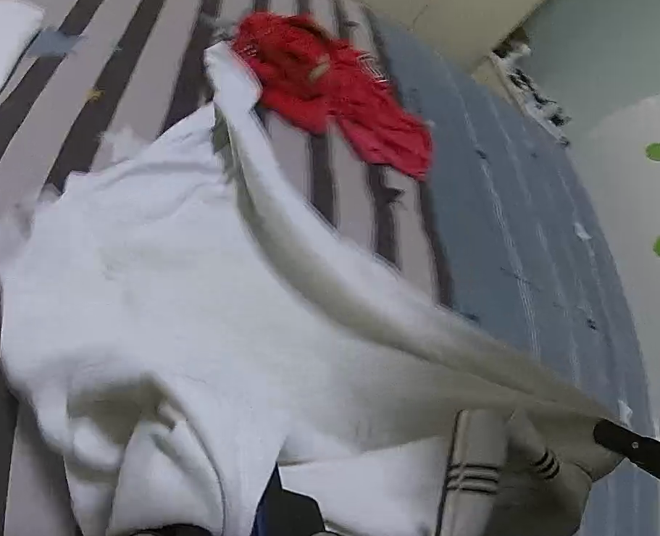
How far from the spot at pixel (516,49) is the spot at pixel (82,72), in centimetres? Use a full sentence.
The spot at pixel (516,49) lies at a distance from the spot at pixel (82,72) of about 210.9 cm.
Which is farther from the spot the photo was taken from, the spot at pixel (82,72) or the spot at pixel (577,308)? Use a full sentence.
In terms of distance to the camera, between the spot at pixel (82,72) and the spot at pixel (577,308) the larger belongs to the spot at pixel (577,308).
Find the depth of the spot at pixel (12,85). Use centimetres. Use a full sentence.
The spot at pixel (12,85) is at a depth of 44.1 cm.
